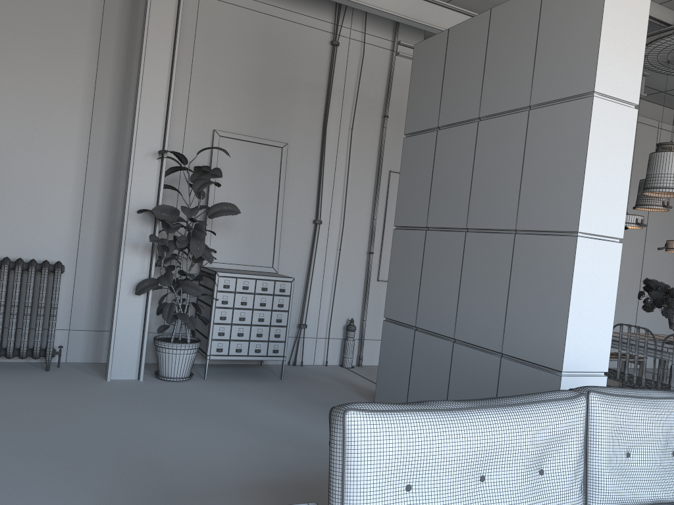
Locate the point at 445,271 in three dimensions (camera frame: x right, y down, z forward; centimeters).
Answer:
(83, 14, 447)

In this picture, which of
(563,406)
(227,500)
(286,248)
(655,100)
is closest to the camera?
(563,406)

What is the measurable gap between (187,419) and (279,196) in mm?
2766

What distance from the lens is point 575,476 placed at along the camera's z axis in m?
2.05

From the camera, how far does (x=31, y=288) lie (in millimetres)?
5086

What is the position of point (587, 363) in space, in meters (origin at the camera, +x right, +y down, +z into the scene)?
(1.49, 0.66, 3.48)

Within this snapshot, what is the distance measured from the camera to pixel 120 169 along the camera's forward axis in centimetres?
567

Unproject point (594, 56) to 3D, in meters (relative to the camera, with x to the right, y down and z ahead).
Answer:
(1.50, -1.14, 3.40)

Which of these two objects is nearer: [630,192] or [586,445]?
[586,445]

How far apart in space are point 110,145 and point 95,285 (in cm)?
136

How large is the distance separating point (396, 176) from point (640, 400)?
4982 mm

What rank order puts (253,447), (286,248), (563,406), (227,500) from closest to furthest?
(563,406) < (227,500) < (253,447) < (286,248)

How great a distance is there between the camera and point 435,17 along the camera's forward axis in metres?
6.40

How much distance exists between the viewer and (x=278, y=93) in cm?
633

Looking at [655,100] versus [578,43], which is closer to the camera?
[578,43]

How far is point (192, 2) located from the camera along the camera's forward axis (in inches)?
231

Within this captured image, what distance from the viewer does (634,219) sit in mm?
5803

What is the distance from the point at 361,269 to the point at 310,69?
7.70ft

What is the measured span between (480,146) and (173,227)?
8.09 feet

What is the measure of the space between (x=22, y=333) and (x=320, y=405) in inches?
105

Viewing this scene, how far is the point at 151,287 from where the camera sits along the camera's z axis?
200 inches

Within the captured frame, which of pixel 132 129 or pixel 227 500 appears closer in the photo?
pixel 227 500

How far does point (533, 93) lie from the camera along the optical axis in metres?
3.82
